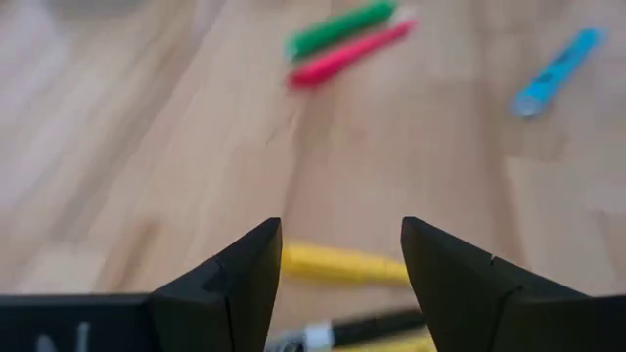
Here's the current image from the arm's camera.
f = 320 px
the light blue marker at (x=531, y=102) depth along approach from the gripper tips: 13.3 centimeters.
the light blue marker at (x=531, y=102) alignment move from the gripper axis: 14.3 centimeters to the right, 3.0 centimeters up.
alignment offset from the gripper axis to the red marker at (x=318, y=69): 0.9 centimeters to the left, 5.1 centimeters up.
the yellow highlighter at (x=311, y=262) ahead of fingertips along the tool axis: 5.0 centimeters.
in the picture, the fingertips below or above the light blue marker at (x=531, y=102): Below.
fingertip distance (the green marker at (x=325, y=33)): 22.0 centimeters.
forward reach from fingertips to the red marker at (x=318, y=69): 17.1 centimeters.
